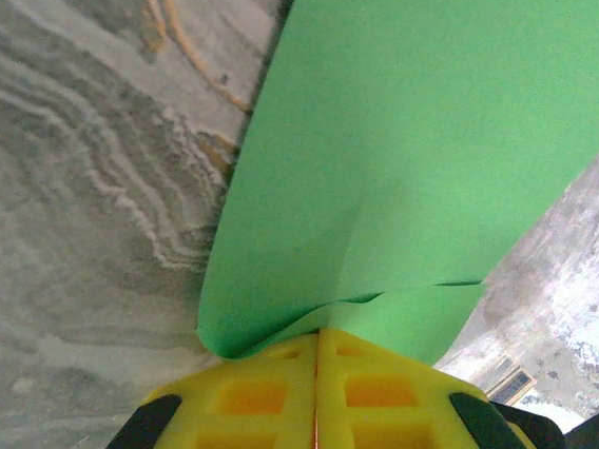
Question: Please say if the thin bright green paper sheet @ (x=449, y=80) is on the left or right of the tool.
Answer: The answer is right.

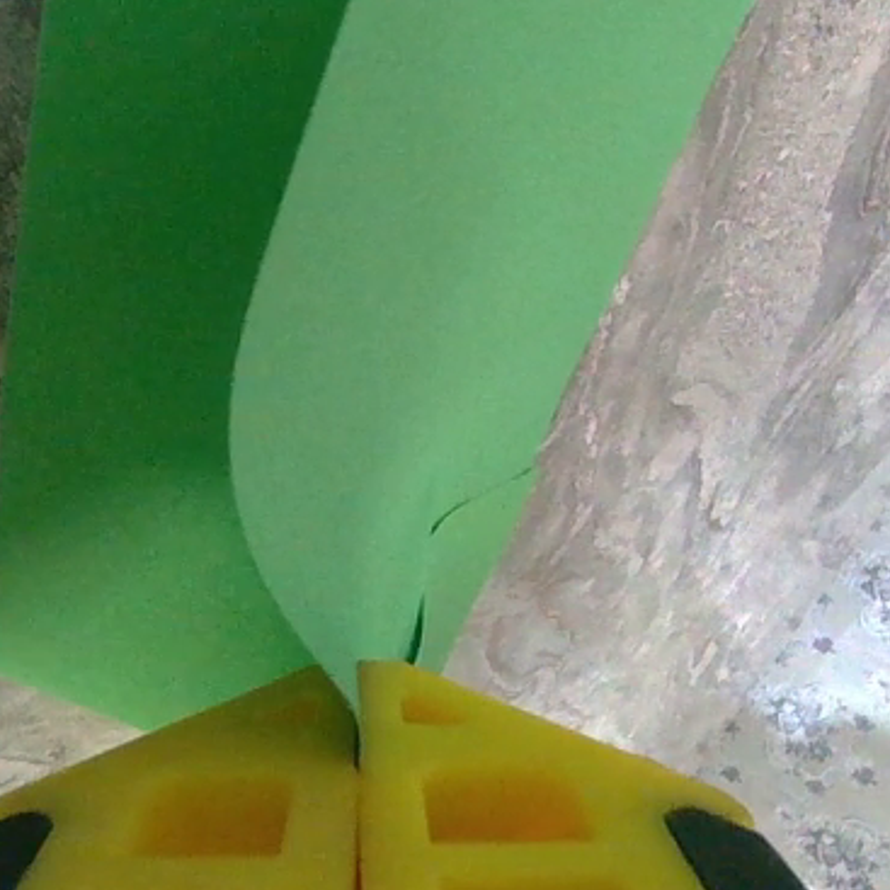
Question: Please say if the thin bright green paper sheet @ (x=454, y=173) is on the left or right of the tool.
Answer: The answer is right.

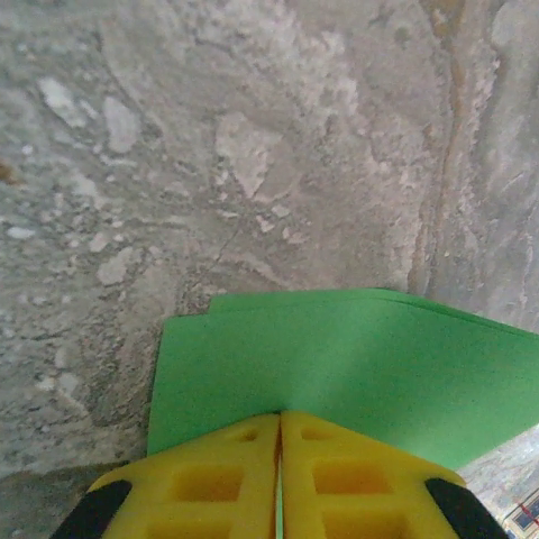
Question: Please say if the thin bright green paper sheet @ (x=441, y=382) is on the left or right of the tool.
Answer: The answer is right.

